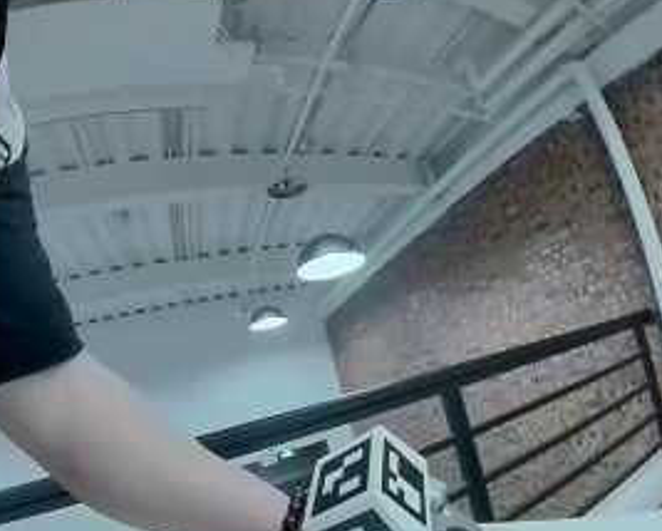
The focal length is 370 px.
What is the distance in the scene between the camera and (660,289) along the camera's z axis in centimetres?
153.2

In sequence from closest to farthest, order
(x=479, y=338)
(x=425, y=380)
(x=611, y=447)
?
(x=425, y=380), (x=611, y=447), (x=479, y=338)

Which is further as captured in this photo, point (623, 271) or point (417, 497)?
point (623, 271)

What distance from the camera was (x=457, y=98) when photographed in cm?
265.9

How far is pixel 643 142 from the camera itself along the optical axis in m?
1.73

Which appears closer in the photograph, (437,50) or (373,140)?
(437,50)

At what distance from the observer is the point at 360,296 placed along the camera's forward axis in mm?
5227

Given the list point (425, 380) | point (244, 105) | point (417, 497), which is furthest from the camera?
point (244, 105)

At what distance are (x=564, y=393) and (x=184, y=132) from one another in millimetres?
2797

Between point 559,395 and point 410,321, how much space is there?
287.6cm

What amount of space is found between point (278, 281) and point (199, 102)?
3.77 m

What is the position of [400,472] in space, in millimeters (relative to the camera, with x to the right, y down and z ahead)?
(42, 133, 215)

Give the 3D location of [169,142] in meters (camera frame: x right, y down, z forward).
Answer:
(-1.142, -0.894, 2.725)

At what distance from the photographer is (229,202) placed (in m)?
3.77

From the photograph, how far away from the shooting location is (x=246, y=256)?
16.054ft

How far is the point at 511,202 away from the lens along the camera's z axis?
8.858 ft

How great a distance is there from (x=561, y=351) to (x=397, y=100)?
1.82 metres

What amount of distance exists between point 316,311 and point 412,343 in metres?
2.17

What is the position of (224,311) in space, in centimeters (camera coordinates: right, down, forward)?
(-160.8, 64.5, 569.6)

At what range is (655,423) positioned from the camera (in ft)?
5.13

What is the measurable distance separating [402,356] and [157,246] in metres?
3.05

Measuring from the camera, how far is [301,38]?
215.2cm

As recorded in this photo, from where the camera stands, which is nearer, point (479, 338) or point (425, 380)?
point (425, 380)
